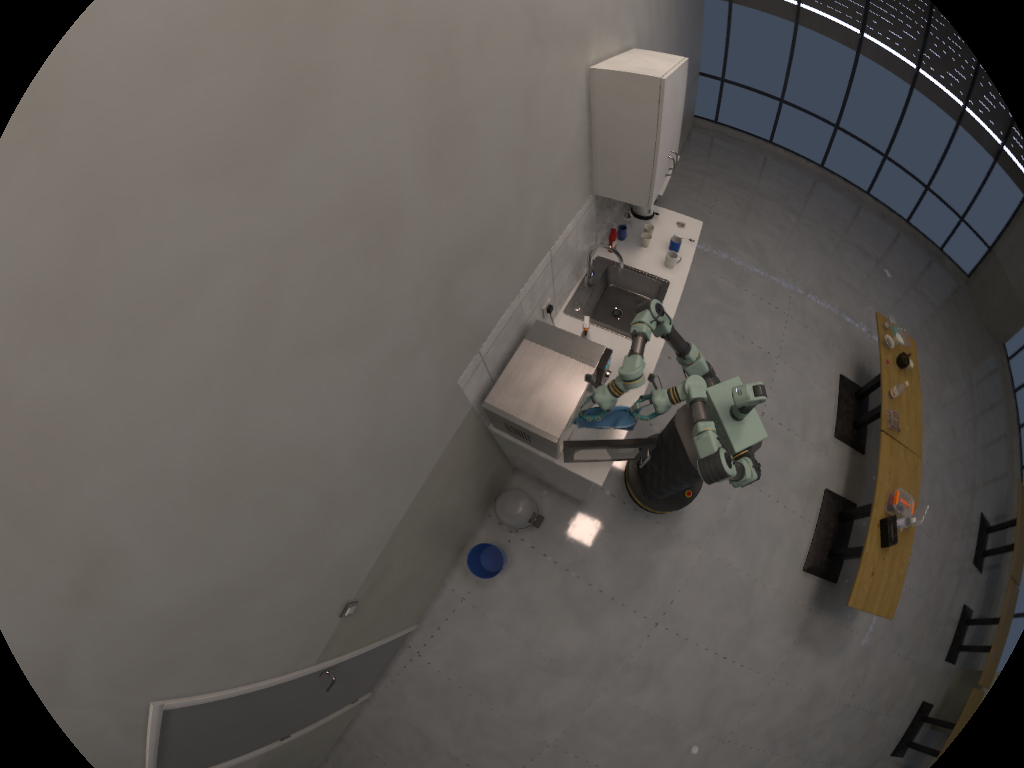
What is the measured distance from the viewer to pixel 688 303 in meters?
2.881

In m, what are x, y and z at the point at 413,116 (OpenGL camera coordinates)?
(-0.209, 0.568, -0.550)

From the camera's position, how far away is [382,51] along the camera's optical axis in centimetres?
39.3

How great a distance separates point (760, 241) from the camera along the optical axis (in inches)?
122.88

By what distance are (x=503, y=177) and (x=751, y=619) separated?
305.3 cm

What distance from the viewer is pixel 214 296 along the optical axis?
38.7 centimetres

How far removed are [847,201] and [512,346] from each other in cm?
703.2

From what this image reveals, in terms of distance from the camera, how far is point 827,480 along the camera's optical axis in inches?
76.36

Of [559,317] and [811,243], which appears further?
[811,243]

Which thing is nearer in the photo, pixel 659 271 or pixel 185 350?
pixel 185 350

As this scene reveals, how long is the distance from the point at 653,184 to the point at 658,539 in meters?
2.211

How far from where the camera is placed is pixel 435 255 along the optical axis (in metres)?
0.841

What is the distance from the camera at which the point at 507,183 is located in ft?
3.149

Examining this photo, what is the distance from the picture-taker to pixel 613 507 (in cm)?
224.6

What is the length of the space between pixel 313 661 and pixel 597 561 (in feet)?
6.058

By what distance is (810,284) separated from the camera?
2.766 m

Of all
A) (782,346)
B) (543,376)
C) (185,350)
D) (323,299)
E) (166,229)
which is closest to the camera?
(166,229)

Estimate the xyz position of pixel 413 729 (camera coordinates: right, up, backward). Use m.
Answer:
(-0.769, -2.698, -1.611)

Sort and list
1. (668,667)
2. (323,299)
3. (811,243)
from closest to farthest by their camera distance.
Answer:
(323,299), (668,667), (811,243)

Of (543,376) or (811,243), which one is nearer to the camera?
(543,376)

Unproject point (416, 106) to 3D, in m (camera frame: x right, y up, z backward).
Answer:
(-0.203, 0.590, -0.540)

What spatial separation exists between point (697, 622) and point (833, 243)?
5004 millimetres

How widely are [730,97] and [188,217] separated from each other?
758.2 centimetres
